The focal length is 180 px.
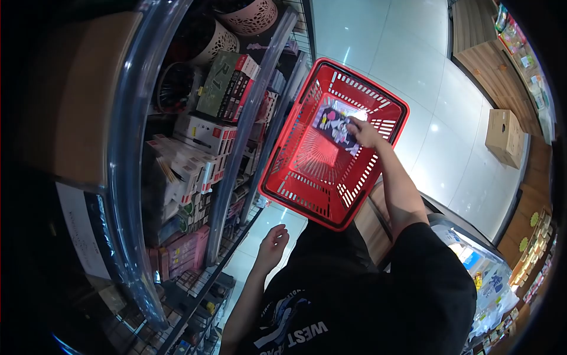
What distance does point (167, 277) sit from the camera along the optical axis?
419mm

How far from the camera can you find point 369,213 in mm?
962

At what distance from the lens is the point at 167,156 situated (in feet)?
1.005

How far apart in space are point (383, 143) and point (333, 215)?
30.1 cm

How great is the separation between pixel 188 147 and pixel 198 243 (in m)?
0.311

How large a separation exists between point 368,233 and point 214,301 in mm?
1496

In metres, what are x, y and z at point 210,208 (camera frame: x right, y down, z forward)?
(-0.225, 0.083, 0.506)

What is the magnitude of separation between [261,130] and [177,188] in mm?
463

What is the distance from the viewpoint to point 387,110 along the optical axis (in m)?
0.554

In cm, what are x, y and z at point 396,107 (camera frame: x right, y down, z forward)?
(39.7, -26.1, 52.5)

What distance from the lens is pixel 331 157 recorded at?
74.0cm

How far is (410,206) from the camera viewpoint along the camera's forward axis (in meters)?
0.312

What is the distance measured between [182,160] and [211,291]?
150.2 centimetres

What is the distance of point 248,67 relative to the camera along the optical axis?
12.83 inches

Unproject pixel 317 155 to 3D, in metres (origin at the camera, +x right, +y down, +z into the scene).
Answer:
(0.135, -0.106, 0.759)

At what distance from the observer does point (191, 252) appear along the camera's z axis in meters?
0.501

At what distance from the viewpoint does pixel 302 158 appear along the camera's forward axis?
0.774 meters
